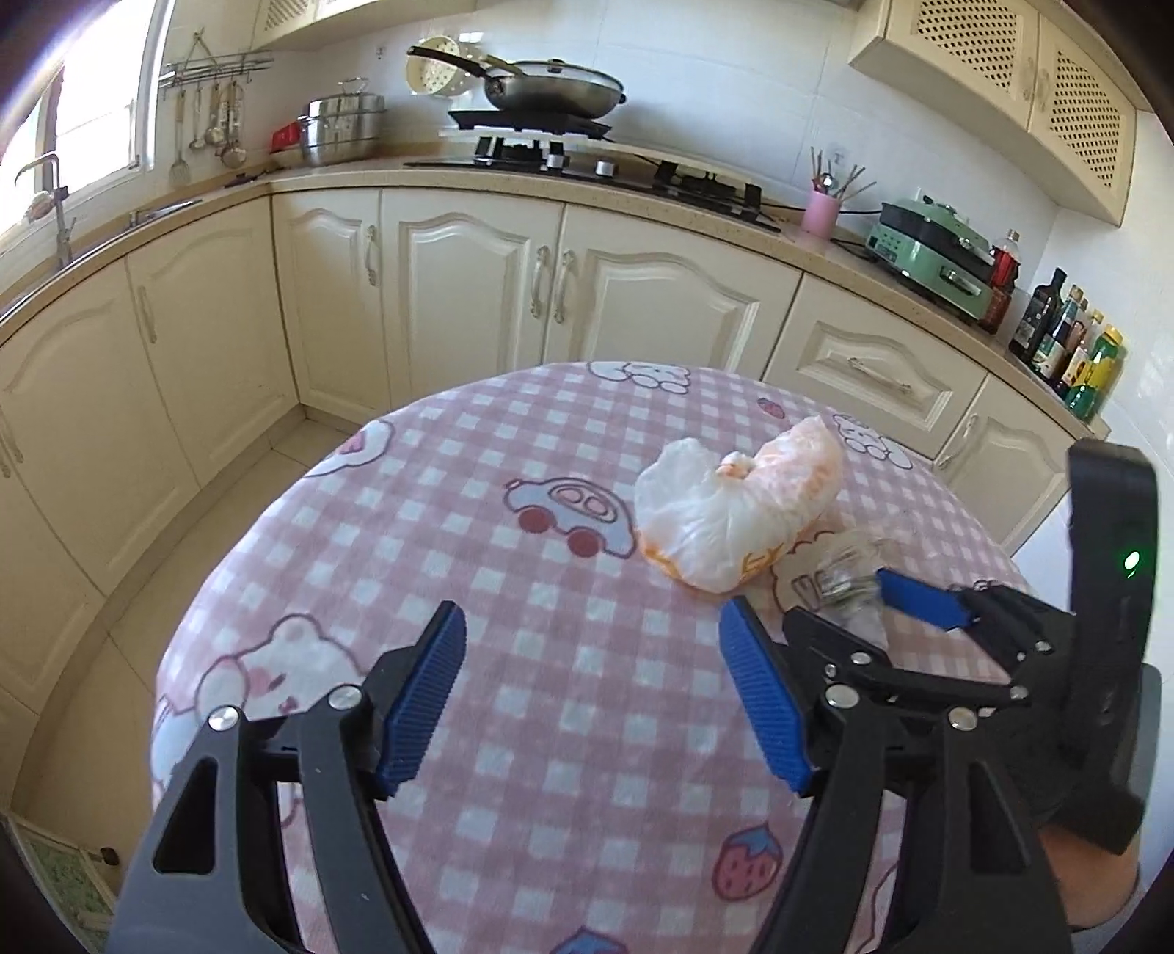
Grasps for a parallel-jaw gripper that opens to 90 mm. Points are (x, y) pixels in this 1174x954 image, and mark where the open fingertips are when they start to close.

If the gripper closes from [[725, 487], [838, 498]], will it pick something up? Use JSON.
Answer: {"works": false, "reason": "slips"}

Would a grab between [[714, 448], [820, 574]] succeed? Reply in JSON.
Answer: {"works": true}

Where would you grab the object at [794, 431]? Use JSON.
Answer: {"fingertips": [[723, 452], [804, 589]]}

